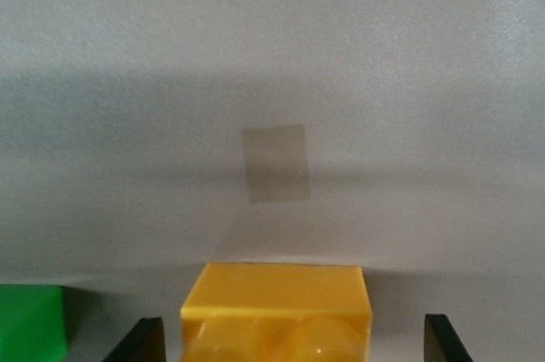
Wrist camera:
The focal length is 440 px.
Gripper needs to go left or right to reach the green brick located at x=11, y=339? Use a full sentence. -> In the photo, the green brick located at x=11, y=339 is found to the left of the gripper.
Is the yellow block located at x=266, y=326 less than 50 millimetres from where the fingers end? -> yep
